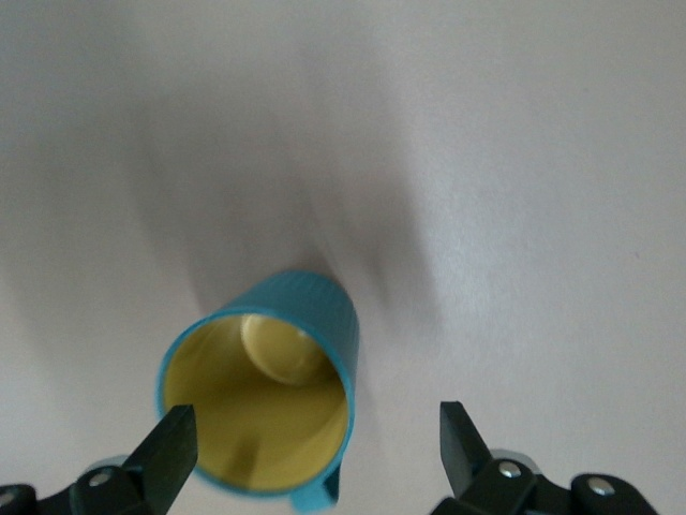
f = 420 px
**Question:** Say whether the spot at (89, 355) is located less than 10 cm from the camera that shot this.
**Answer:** No

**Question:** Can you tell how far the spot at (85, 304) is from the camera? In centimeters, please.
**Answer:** 26.3 cm from the camera.

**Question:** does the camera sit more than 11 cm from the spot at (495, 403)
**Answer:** Yes

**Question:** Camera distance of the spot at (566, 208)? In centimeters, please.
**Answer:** That's 22.9 cm.

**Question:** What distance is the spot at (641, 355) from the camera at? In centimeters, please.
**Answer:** Roughly 23.7 cm from the viewpoint.

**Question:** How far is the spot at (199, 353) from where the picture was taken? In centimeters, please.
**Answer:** I'd estimate 19.9 cm.

